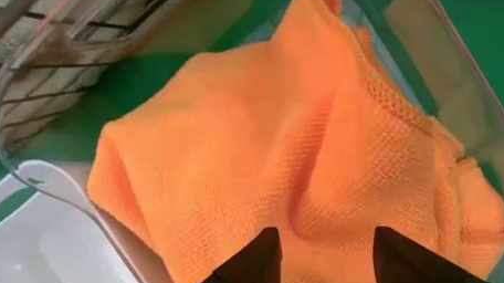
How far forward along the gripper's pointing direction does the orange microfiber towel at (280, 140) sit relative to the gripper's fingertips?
About 4.2 cm, forward only.

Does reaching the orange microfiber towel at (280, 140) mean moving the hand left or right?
From what I can see, left.

